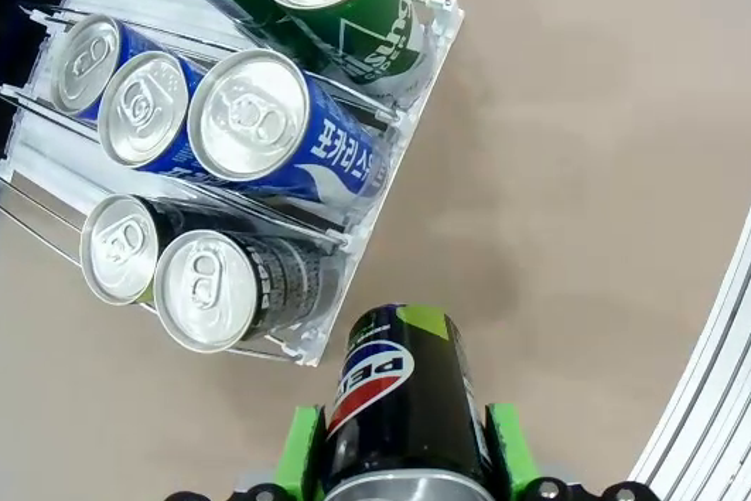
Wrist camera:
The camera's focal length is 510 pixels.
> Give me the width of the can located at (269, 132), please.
0.050 metres
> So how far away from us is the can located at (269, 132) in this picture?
0.180 metres
